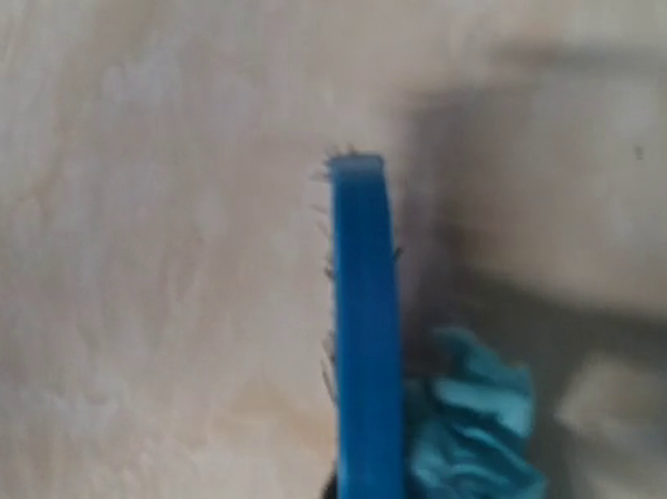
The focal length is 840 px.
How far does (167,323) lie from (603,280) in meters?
0.141

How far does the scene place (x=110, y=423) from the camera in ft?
0.875

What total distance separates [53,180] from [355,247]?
9.04 inches

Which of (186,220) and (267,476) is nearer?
(267,476)

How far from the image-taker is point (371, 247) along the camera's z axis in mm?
120

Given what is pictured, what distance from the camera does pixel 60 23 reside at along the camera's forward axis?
1.093 feet

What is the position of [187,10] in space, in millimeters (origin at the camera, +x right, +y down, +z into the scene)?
(-46, -75, 258)

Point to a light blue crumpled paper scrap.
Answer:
(475, 463)

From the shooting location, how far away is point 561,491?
0.479ft

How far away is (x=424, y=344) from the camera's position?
0.173 metres

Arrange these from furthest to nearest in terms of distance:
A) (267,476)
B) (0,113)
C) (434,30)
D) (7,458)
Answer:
(0,113), (7,458), (267,476), (434,30)

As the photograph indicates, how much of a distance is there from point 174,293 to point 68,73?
0.411ft

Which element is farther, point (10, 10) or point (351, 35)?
point (10, 10)

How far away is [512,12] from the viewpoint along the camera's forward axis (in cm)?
16.5

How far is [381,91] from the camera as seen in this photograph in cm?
19.0

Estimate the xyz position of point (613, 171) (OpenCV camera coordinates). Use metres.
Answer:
(0.050, -0.014, 0.145)

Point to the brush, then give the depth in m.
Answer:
(364, 389), 0.115 m

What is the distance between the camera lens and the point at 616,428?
13.9 cm

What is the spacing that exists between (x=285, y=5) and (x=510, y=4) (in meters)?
0.076
